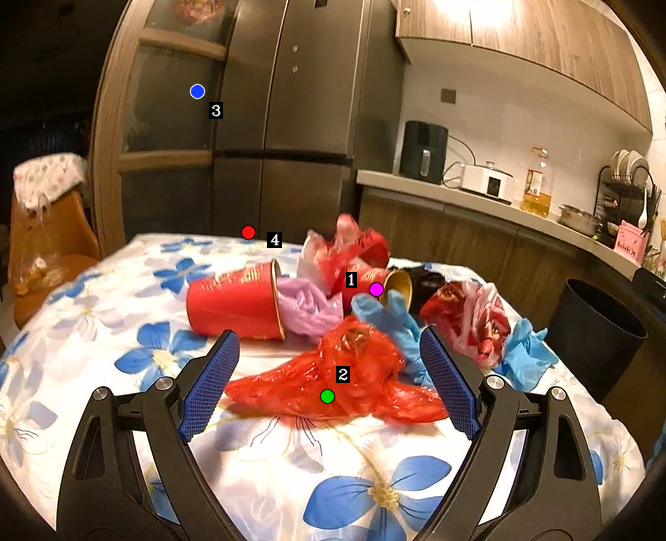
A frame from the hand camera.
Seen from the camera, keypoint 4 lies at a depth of 108.8 cm.
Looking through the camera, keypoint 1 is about 22.2 cm away.
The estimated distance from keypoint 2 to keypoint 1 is 10.6 cm.
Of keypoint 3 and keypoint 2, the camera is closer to keypoint 2.
